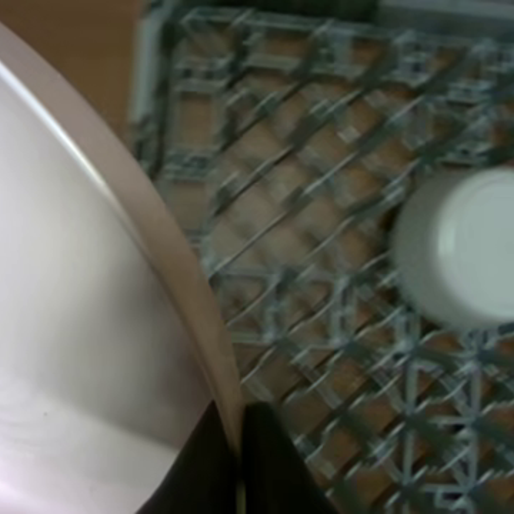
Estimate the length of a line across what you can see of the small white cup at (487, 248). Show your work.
Actual size ≈ 9.8 cm
Edges: (480, 172), (495, 324)
Apparent size = √((495 - 480)² + (324 - 172)²) = 153 px
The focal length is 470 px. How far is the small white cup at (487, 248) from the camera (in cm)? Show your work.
Depth = focal length · actual size / apparent size = 470 · 9.8 / 153 = 30.1 cm
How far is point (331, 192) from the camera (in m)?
0.374
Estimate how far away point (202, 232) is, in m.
0.366
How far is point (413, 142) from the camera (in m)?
0.377
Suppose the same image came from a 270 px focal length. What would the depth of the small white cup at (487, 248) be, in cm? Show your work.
Depth = focal length · actual size / apparent size = 270 · 9.8 / 153 = 17.3 cm
